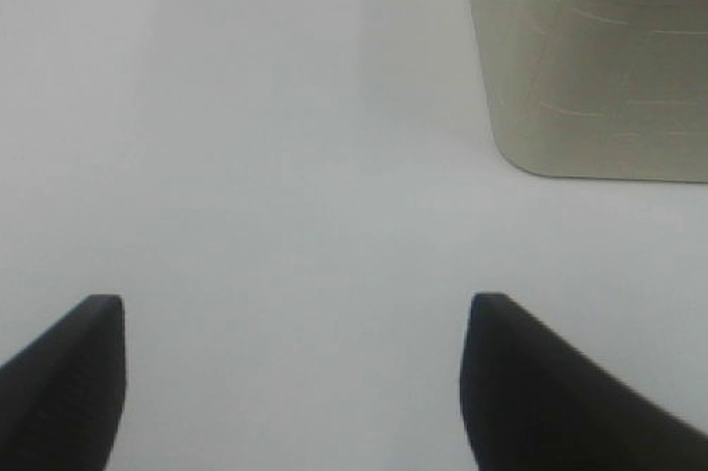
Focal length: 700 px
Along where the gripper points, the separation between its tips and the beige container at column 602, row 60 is 24.4 centimeters.
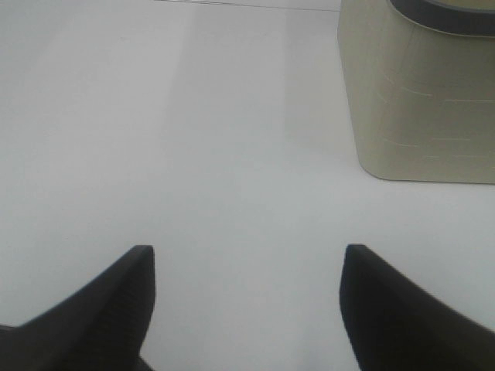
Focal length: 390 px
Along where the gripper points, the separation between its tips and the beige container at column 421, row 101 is 23.5 centimeters.
